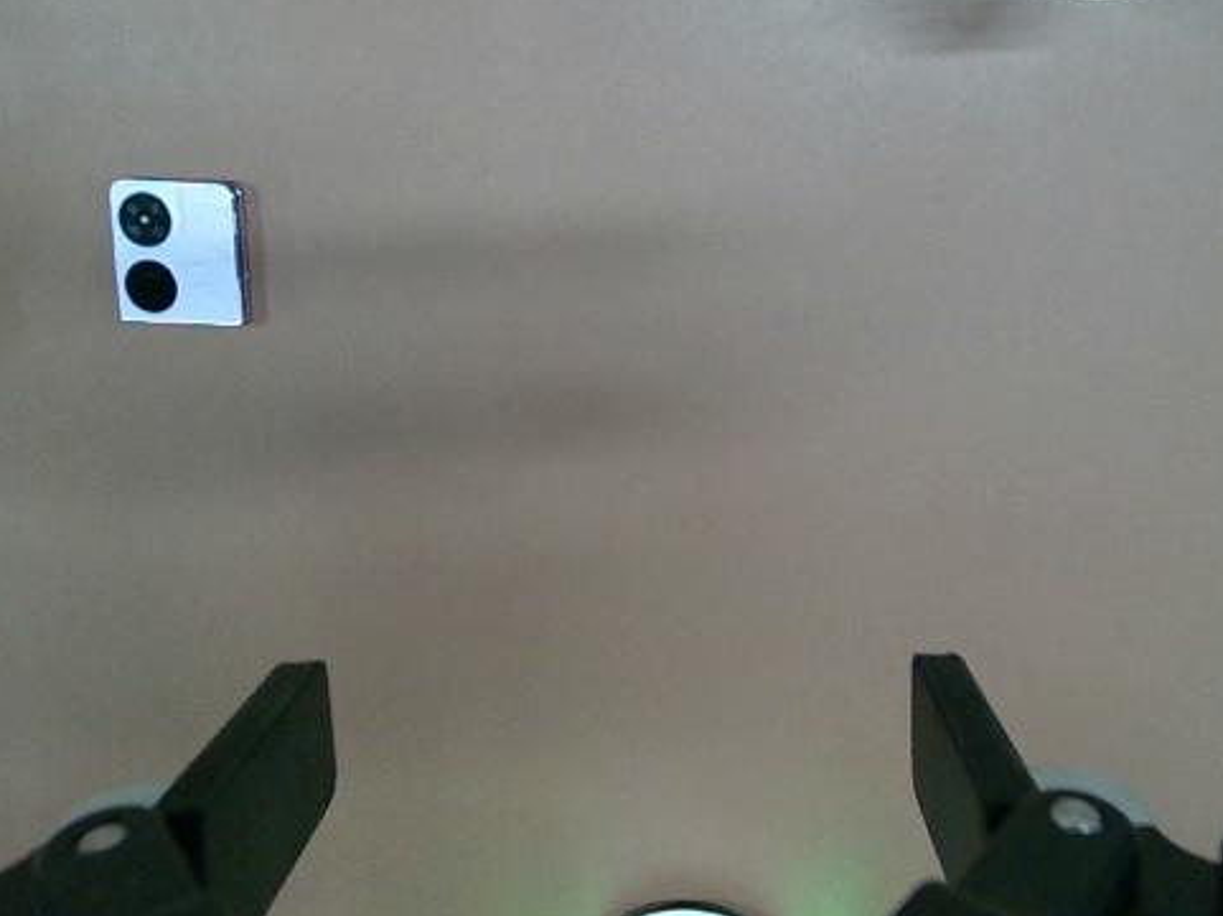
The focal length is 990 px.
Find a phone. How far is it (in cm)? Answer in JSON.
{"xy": [176, 227], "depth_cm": 56.8}
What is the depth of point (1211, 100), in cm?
54.3
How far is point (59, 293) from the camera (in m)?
0.597
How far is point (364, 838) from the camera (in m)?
0.674
